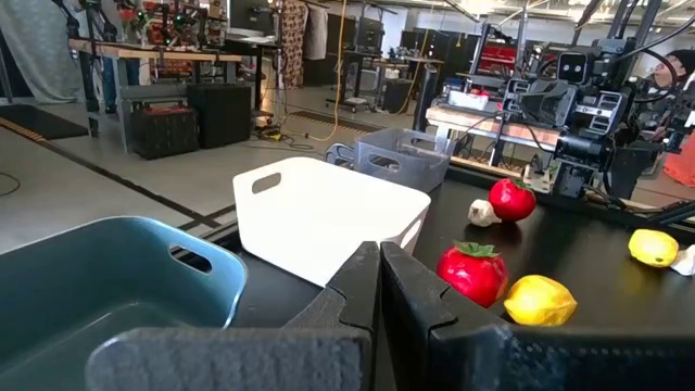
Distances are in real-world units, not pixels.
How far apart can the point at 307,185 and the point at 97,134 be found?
371.4 cm

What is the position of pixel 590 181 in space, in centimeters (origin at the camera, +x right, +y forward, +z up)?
(47.0, 68.1, 3.2)

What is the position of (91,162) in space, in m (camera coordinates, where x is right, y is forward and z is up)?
(-2.007, 2.710, 0.280)

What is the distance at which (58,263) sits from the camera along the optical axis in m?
0.25

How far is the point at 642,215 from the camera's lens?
0.62 metres

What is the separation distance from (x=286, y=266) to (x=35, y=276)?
0.20 m

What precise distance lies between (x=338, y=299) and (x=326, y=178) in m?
0.40

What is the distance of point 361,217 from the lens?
0.46m

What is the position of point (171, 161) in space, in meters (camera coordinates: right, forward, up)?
(-1.518, 2.974, 0.315)

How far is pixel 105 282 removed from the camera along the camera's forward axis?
284 millimetres

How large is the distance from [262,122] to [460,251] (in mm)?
4080

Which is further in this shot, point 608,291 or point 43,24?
point 43,24

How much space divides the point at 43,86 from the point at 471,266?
4839 mm

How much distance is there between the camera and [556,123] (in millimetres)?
514

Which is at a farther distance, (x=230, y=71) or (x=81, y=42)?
(x=230, y=71)

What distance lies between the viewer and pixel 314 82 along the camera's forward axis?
559.1 cm

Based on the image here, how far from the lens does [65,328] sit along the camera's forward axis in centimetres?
26.1

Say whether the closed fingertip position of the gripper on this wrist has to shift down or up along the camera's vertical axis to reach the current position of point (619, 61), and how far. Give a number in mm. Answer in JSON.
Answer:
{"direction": "up", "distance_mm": 228}

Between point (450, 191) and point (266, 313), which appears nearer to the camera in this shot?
point (266, 313)

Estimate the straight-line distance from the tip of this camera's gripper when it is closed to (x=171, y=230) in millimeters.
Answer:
226

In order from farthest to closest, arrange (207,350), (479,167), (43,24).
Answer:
(43,24)
(479,167)
(207,350)

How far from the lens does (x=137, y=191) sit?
93.81 inches

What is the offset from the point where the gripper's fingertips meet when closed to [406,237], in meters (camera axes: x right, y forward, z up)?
(0.049, 0.256, -0.021)

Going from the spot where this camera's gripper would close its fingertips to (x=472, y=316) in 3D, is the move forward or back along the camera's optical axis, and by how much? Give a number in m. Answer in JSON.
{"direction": "back", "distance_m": 0.048}

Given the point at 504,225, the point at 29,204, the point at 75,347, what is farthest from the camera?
the point at 29,204

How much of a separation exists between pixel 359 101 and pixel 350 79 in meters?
0.40

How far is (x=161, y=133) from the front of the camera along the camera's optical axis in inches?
117.15
